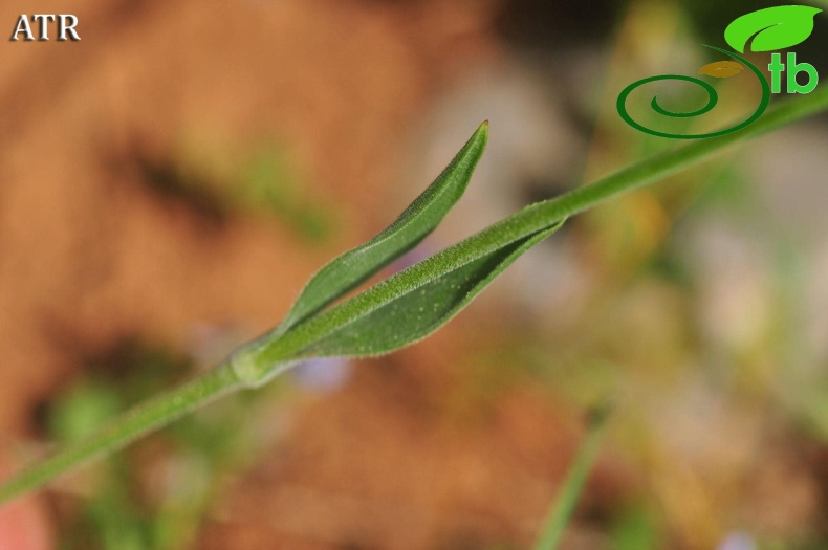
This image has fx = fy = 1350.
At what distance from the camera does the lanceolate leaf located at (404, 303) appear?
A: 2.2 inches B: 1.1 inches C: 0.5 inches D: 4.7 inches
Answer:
D
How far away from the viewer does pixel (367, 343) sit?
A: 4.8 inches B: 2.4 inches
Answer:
A
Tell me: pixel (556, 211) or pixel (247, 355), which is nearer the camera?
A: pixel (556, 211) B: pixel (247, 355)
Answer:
A
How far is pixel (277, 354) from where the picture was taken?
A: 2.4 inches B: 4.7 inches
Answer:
B
